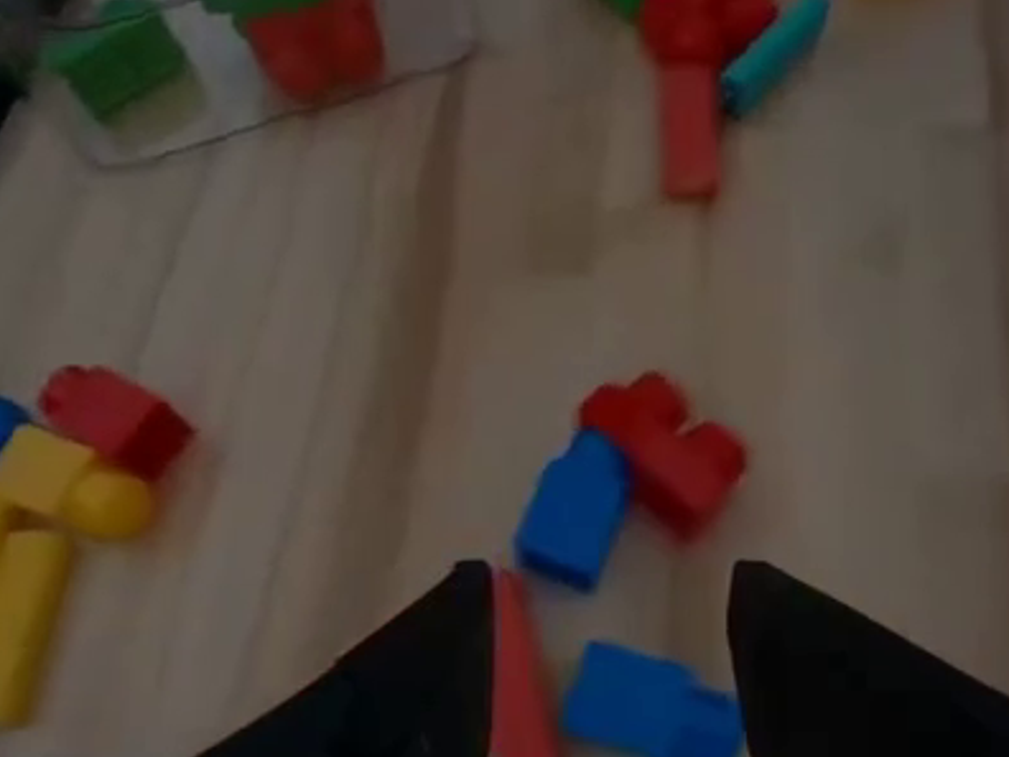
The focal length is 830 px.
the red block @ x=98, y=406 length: 6.2 centimeters
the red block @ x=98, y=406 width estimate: 3.0 centimeters
